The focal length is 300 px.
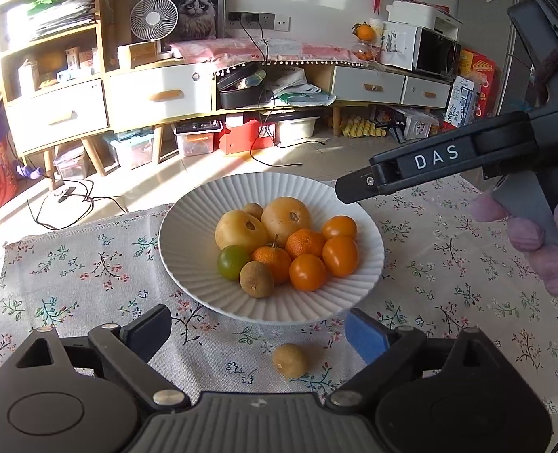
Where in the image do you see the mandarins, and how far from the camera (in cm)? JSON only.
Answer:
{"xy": [306, 244], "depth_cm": 26.0}

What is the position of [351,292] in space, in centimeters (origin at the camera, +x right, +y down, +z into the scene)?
(5.7, 5.1, 22.9)

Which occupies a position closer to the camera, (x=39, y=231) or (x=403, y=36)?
(x=39, y=231)

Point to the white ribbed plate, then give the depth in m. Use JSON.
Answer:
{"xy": [365, 288], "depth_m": 0.229}

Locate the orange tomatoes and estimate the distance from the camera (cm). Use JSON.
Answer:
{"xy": [340, 250], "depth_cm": 24.7}

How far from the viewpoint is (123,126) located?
0.919 m

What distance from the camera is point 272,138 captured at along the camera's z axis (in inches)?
49.26

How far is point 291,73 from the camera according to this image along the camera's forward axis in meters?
1.155

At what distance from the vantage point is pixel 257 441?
0.149ft

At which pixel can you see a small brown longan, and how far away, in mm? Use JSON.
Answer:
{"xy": [290, 361], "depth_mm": 194}

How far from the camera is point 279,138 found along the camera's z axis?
1.278 m

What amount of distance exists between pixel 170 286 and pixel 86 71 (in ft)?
3.170

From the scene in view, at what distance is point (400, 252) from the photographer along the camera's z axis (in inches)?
12.60

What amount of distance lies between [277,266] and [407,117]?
61.77 inches

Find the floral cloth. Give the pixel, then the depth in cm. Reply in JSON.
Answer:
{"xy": [77, 272], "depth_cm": 24.8}

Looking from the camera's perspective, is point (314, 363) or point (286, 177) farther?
point (286, 177)

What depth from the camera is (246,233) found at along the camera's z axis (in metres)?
0.265

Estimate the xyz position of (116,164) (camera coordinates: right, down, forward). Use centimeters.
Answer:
(-64.6, -25.7, 106.6)

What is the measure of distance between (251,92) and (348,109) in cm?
60.7

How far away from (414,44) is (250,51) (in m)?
0.871

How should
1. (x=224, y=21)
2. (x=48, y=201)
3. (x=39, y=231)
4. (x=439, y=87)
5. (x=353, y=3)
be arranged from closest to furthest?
(x=39, y=231) → (x=48, y=201) → (x=224, y=21) → (x=353, y=3) → (x=439, y=87)

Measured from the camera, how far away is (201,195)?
314mm
